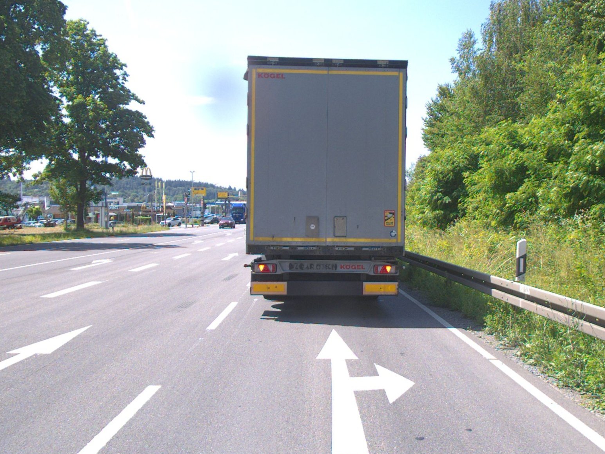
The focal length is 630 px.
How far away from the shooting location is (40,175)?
201ft

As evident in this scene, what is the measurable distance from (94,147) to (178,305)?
51084 millimetres

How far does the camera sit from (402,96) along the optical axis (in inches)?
395

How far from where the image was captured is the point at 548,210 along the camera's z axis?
18.4 meters

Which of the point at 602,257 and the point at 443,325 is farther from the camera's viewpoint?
the point at 602,257

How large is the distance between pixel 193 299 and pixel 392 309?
4162mm

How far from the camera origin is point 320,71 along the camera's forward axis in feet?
32.8

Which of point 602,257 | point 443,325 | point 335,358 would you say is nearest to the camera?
point 335,358

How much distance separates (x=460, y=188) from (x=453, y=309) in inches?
778

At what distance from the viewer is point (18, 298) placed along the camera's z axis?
12.4 meters

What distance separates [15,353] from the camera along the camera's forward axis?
24.7 feet

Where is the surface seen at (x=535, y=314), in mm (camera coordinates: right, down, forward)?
(2936, 1060, 7856)

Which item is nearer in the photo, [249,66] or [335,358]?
[335,358]

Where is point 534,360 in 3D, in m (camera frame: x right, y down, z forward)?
(2.66, 1.46, 7.12)

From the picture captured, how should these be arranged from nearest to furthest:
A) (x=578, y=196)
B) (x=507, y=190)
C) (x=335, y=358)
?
(x=335, y=358), (x=578, y=196), (x=507, y=190)

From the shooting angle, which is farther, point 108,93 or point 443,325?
point 108,93

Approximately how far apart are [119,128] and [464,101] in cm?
3075

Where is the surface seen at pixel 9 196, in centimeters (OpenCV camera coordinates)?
(-2382, -236, 5294)

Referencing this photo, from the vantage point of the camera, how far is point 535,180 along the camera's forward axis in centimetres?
2104

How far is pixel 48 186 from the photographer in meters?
62.1

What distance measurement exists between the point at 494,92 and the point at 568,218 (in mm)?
20085

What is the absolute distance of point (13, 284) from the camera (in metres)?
14.5

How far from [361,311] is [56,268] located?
11.5 m
